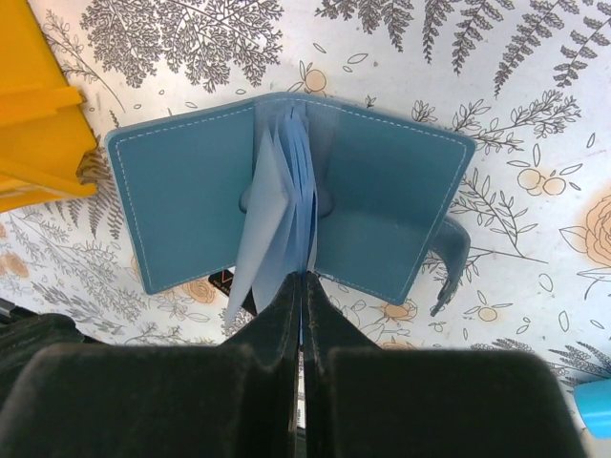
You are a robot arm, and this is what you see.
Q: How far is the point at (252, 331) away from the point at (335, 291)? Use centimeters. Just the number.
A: 14.5
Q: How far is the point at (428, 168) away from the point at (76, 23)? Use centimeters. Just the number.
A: 20.7
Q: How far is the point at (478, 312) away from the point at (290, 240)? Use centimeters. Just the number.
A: 12.4
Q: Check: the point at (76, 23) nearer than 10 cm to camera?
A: no
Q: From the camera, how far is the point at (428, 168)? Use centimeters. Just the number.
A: 16.2
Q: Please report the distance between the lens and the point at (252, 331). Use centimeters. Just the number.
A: 8.8
